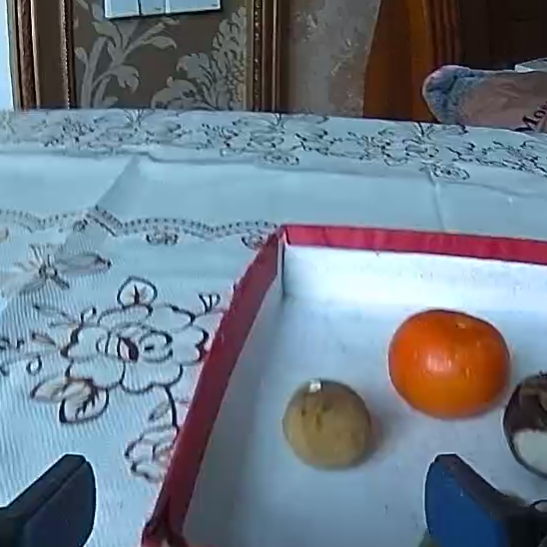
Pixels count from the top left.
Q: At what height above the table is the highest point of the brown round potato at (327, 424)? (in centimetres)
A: 2.6 centimetres
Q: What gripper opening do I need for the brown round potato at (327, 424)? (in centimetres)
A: 2.8 centimetres
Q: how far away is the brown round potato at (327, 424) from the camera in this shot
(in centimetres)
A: 22.7 centimetres
